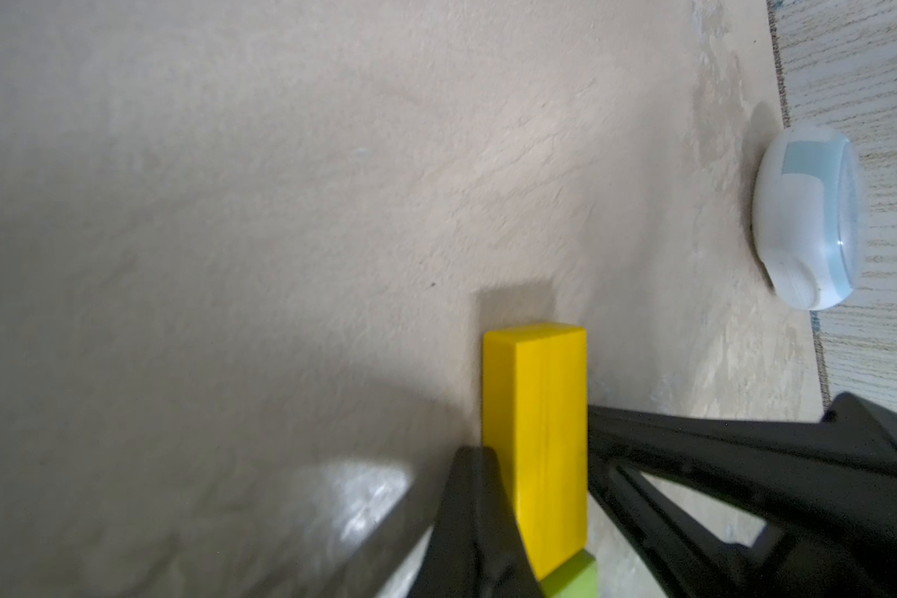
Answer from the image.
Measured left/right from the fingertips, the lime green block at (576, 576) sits 25 millimeters to the right.
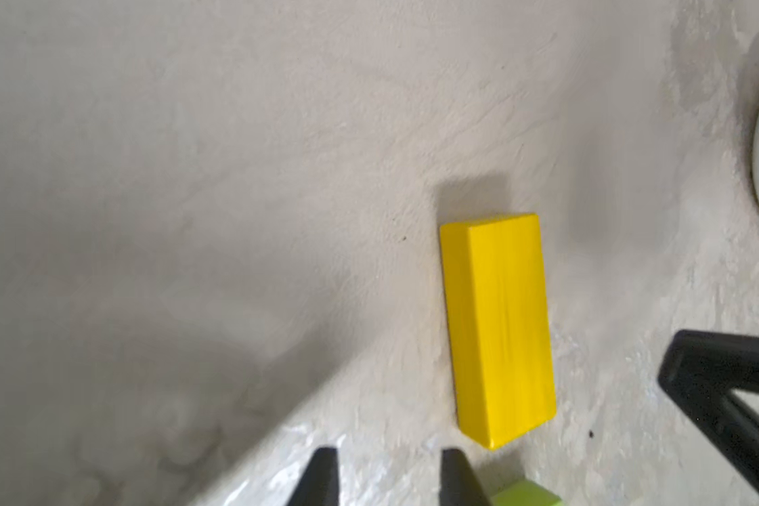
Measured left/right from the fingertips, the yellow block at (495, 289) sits 28 millimeters to the right.
